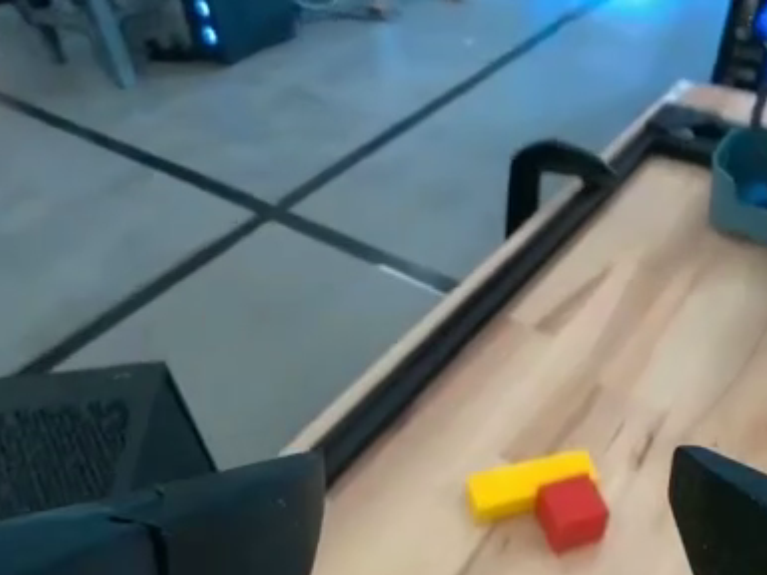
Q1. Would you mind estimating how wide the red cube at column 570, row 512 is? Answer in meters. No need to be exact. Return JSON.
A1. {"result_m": 0.04}

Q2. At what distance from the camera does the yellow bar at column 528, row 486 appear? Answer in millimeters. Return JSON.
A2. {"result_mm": 375}

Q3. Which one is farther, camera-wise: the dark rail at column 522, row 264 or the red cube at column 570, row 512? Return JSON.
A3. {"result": "dark rail"}

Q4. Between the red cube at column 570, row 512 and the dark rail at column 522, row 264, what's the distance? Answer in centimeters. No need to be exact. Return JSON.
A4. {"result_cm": 25}

